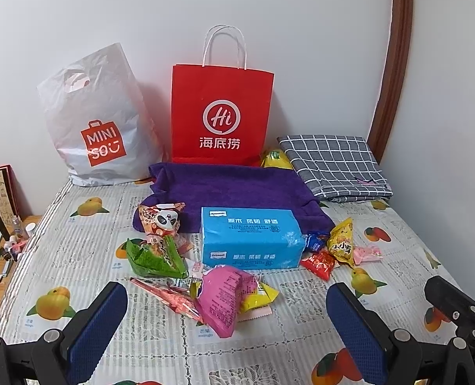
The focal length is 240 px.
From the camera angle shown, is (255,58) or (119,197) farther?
(255,58)

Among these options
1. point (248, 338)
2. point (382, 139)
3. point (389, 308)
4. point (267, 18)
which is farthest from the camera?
point (382, 139)

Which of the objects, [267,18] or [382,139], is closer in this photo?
[267,18]

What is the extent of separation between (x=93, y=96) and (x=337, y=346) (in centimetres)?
58.6

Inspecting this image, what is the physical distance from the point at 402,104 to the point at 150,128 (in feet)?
2.614

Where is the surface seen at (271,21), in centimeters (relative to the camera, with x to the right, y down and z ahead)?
(9.3, -46.1, 52.3)

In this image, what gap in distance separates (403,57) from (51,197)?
1272 millimetres

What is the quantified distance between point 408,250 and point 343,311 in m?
0.496

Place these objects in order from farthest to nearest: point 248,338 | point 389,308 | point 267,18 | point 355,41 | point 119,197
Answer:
point 355,41
point 267,18
point 119,197
point 389,308
point 248,338

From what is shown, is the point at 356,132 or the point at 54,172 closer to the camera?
the point at 54,172

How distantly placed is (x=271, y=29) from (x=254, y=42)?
0.064 metres

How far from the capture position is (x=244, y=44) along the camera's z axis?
547mm

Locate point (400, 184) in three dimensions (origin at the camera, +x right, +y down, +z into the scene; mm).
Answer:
(565, -41, 697)

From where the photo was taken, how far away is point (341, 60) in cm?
61.8

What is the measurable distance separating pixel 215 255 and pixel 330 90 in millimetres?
623

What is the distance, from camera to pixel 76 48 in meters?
0.433

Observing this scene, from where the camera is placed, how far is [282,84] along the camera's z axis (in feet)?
2.074

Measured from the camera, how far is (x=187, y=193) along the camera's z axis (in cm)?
51.9

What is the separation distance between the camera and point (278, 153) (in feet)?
2.134

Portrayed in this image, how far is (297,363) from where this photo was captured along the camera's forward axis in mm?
229

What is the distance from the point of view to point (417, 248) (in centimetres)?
43.7

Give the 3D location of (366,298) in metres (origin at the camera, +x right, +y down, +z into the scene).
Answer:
(0.211, 0.165, 0.319)

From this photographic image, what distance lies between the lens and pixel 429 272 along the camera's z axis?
0.370 m
